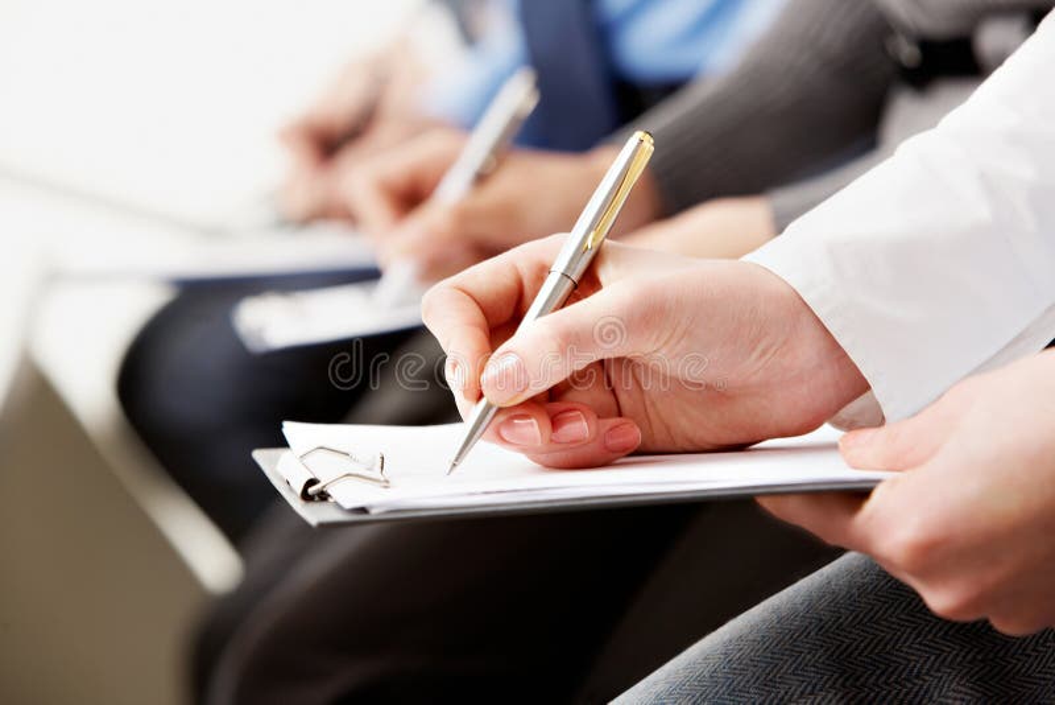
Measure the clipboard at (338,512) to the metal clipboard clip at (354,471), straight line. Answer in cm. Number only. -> 2.5
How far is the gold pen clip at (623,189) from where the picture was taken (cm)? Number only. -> 59.5
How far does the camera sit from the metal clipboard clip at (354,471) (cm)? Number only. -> 54.1
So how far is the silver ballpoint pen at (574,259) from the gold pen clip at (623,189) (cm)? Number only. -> 3.0
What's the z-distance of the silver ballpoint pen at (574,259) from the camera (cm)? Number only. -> 59.3
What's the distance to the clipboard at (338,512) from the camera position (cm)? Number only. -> 51.9
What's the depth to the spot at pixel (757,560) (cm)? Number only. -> 79.1
